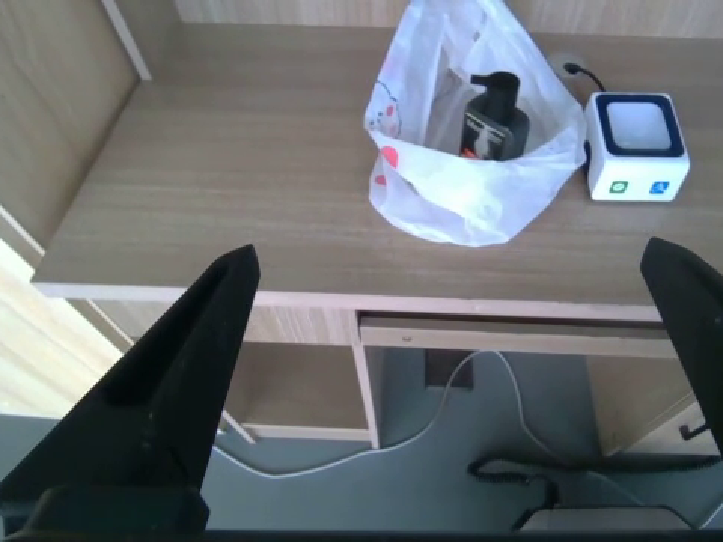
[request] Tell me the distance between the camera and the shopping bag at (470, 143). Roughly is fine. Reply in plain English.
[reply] The depth is 20 inches.
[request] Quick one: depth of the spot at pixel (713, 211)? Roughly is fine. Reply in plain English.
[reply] 21 inches, roughly.
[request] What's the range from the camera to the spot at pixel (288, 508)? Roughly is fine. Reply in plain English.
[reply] 41 inches, roughly.
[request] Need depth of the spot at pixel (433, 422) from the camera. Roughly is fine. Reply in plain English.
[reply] Roughly 44 inches from the viewpoint.
